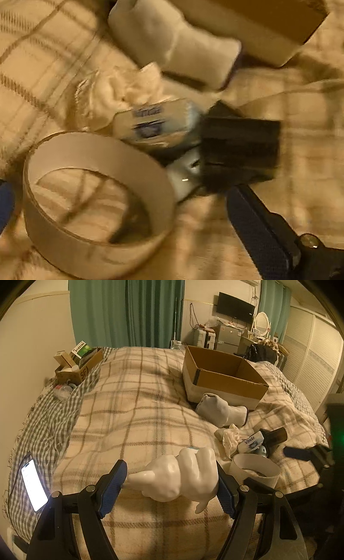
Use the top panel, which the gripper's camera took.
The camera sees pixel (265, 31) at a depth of 24cm.
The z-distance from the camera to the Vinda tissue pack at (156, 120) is 15cm.
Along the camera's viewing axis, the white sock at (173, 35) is 22cm out.
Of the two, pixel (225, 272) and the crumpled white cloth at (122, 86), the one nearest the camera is pixel (225, 272).
